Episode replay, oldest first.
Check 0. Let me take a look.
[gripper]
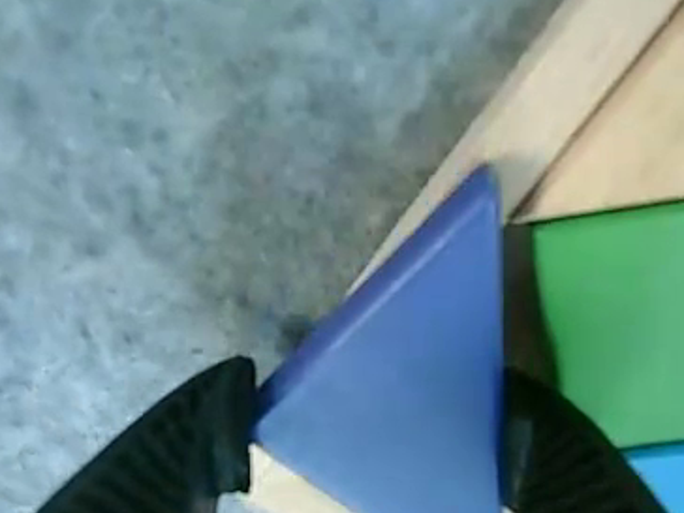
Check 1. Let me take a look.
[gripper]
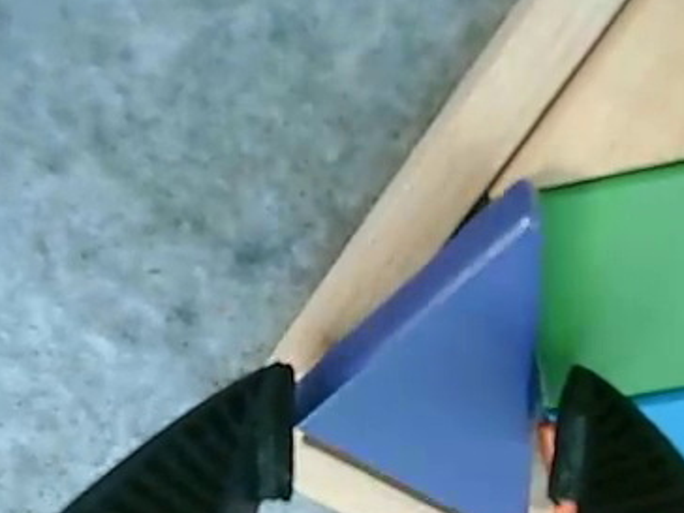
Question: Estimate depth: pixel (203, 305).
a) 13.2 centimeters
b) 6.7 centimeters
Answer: a

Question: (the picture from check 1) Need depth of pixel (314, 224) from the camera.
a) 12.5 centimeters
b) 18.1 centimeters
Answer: a

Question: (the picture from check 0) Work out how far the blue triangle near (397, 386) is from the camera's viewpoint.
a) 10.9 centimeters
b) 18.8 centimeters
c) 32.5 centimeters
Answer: a

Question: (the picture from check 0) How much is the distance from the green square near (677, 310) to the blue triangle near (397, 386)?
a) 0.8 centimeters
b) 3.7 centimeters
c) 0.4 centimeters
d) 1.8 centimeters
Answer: b

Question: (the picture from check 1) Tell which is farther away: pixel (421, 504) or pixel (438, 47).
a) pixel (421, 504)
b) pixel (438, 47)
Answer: a

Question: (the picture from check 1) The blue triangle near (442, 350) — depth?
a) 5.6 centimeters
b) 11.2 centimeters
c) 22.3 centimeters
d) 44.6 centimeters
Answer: b

